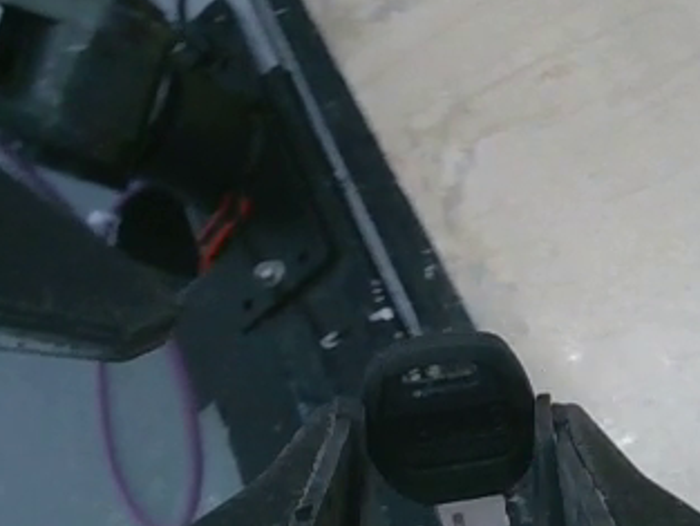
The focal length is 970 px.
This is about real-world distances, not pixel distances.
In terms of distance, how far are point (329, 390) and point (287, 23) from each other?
211 mm

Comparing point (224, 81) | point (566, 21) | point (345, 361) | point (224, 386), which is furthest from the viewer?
point (224, 81)

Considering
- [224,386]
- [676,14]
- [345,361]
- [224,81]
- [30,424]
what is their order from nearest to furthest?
[676,14], [345,361], [224,386], [224,81], [30,424]

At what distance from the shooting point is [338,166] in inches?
19.56

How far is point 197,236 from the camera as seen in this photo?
1.753 feet

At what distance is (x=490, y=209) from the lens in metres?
0.433

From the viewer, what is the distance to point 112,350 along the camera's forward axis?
16.5 centimetres

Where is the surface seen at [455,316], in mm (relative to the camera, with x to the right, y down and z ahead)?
(48, 24, 434)

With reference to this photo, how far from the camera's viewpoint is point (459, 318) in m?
0.431

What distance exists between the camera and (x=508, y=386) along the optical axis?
0.469 ft

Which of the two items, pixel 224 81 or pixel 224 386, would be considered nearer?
pixel 224 386

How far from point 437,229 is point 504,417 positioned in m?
0.310

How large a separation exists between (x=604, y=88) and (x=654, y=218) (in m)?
0.065

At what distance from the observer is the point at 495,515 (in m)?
0.156

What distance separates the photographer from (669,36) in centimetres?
39.2

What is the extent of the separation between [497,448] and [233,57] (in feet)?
1.464

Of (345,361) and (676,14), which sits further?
(345,361)

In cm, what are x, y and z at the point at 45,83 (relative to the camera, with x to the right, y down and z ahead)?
(-12.8, -7.7, 42.7)

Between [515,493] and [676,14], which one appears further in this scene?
[676,14]

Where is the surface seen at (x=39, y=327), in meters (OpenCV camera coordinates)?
(-0.049, 0.010, 0.162)

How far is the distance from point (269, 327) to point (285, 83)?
13.4 centimetres

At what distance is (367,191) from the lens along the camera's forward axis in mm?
483

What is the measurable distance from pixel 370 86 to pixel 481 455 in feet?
1.221
